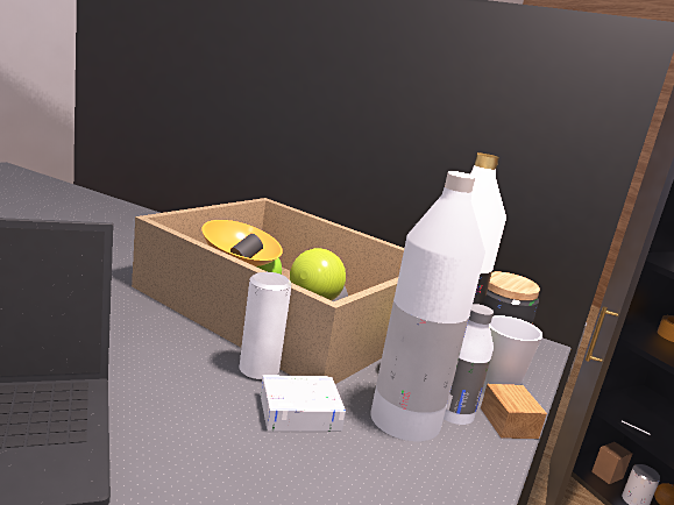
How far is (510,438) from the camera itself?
760 mm

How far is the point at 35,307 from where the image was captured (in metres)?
0.674

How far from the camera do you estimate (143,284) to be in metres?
0.982

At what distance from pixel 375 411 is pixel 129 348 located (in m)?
0.338

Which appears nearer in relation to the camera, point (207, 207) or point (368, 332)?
point (368, 332)

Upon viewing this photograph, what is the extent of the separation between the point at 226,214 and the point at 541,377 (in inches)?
23.50

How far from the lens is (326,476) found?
63.9cm

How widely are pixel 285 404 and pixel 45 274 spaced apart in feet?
0.992

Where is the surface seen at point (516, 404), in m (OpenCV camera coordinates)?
(0.222, 0.188, 0.764)

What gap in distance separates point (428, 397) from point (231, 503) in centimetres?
25.1

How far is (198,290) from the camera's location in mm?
904

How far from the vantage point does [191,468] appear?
24.30 inches

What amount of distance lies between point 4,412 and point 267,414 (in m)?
0.276

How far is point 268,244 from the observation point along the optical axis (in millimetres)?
1042

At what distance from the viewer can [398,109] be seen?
1.339 metres

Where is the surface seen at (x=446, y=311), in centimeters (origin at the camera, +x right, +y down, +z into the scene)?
(11.9, 6.4, 67.0)

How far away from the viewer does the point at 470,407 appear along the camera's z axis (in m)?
0.768

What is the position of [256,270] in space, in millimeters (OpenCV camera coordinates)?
(-109, 24, 830)

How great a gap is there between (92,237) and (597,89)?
941 millimetres
